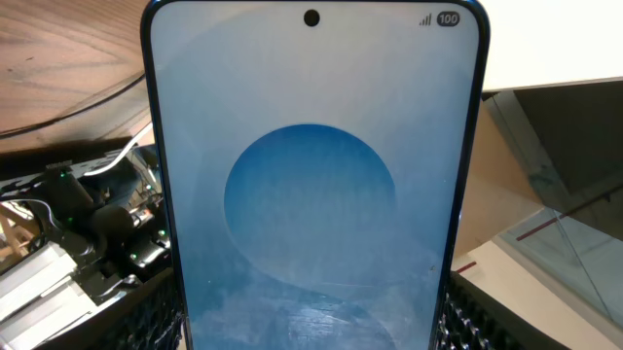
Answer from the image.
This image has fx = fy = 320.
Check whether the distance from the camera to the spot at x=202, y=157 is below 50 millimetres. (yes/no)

no

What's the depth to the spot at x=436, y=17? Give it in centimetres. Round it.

7 centimetres

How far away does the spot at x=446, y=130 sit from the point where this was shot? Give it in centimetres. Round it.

7 centimetres

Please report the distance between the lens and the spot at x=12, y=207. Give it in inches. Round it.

16 inches

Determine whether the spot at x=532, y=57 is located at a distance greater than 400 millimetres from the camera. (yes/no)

yes

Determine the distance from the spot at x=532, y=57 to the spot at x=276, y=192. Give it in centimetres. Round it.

73 centimetres

